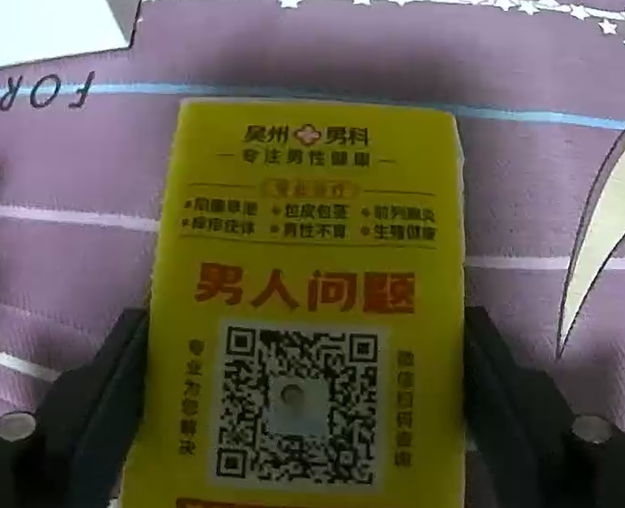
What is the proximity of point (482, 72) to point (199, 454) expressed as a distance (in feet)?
0.414

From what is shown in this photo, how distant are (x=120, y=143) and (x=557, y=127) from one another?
125 millimetres

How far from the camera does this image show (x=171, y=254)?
0.371 feet

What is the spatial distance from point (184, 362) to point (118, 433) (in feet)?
0.068

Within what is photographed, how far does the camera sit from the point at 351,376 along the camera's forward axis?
10.6 cm

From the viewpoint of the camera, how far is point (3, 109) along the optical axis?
158mm

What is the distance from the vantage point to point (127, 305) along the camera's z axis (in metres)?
0.134

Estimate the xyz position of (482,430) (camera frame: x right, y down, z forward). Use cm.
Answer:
(3.1, 3.3, 9.5)

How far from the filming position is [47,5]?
0.137 m

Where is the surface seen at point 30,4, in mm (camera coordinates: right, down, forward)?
(-83, -71, 136)

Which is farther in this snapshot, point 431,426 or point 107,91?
point 107,91

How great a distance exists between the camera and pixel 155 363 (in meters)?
0.106

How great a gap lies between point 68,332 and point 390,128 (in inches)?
3.73

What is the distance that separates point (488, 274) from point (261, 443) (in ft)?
0.223

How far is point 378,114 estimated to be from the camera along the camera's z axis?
4.89 inches

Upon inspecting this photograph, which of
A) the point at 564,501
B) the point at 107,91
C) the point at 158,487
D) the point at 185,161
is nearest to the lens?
the point at 564,501

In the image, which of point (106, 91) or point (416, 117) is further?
point (106, 91)

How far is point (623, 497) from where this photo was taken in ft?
0.210

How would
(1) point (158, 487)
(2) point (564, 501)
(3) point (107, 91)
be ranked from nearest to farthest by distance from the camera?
(2) point (564, 501)
(1) point (158, 487)
(3) point (107, 91)

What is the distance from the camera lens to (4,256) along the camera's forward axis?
5.53 inches

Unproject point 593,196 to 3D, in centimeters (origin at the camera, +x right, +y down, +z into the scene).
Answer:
(7.6, -1.4, 13.7)

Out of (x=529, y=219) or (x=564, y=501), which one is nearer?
(x=564, y=501)

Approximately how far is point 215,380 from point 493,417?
0.052 meters
